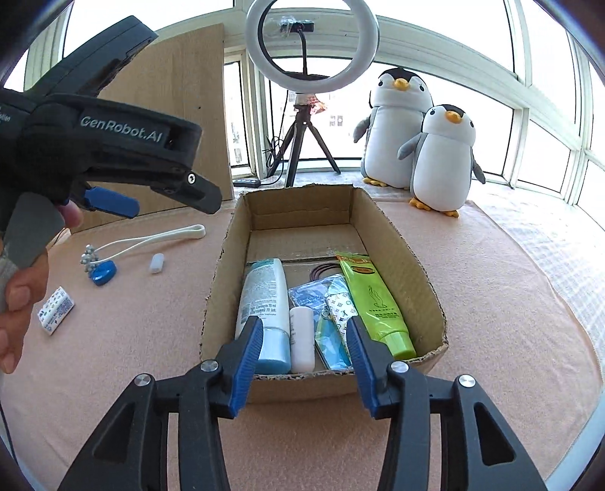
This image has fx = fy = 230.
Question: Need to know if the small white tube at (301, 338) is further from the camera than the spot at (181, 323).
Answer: No

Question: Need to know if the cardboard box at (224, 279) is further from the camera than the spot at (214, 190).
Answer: Yes

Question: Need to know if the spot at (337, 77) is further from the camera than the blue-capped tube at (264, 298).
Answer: Yes

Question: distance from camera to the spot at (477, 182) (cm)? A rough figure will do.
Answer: 58 centimeters

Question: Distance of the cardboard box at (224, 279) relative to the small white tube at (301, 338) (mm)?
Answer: 86 millimeters

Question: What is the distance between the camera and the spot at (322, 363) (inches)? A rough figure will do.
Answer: 7 inches

